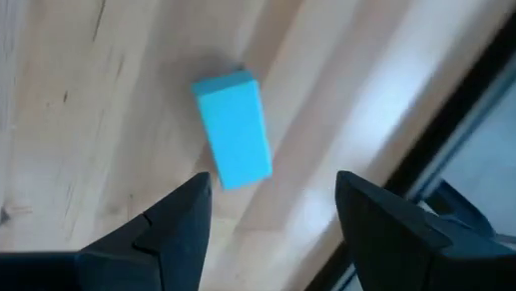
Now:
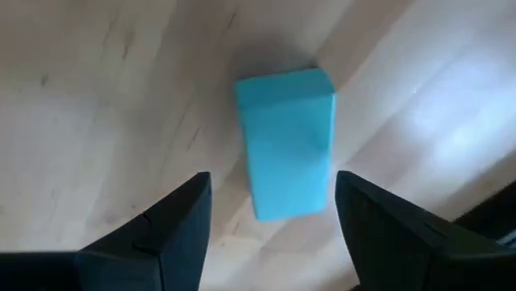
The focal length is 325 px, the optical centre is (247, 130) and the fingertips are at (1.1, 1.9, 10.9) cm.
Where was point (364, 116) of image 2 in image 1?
[285, 100]
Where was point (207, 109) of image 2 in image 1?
[176, 107]
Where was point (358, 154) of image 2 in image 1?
[289, 131]
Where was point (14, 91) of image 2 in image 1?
[44, 107]
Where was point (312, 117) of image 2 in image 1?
[248, 106]
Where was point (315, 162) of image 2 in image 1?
[257, 139]
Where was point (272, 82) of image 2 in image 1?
[217, 82]
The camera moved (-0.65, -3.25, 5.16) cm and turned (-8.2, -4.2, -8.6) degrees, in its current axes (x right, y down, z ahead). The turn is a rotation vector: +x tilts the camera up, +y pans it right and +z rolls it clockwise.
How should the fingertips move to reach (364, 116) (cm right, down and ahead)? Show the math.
In image 1: (285, 100)
Lens distortion: small
Corrected for the turn = (285, 100) rotated by (8.2, 4.2, 8.6) degrees = (318, 60)
Shift in y = 60 − 116 = -56 px
Pixels from centre = 60 − 130 = -70 px
Depth = (focal length × move down − pixels from centre × move ahead) / shift = (325 × (-3.25) − (-70) × 5.16) / (-56) = (-1056.25 − (-361.2)) / (-56) = -695.05 / (-56) = 12.4 cm
Right of the camera = (x − centre x) × depth / focal length = (364 − 247) × 12.4 / 325 = 4.5 cm
Down from the camera = (y − centre y) × depth / focal length = (116 − 130) × 12.4 / 325 = -0.5 cm
From the fingertips = (right, down, depth) − fingertips = (4.5, -0.5, 12.4) − (1.1, 1.9, 10.9) = (3.4, -2.4, 1.5) cm
If I closed now, would that point be between the fingertips? no
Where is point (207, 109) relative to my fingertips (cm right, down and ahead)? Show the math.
In image 1: (176, 107)
Lens distortion: small
Corrected for the turn = (176, 107) rotated by (8.2, 4.2, 8.6) degrees = (207, 51)
Shift in y = 51 − 109 = -58 px
Pixels from centre = 51 − 130 = -79 px
Depth = (focal length × move down − pixels from centre × move ahead) / shift = (325 × (-3.25) − (-79) × 5.16) / (-58) = (-1056.25 − (-407.64)) / (-58) = -648.61 / (-58) = 11.2 cm
Right of the camera = (x − centre x) × depth / focal length = (207 − 247) × 11.2 / 325 = -1.4 cm
Down from the camera = (y − centre y) × depth / focal length = (109 − 130) × 11.2 / 325 = -0.7 cm
From the fingertips = (right, down, depth) − fingertips = (-1.4, -0.7, 11.2) − (1.1, 1.9, 10.9) = (-2.5, -2.6, 0.3) cm
If I closed now, would that point be between the fingertips? no
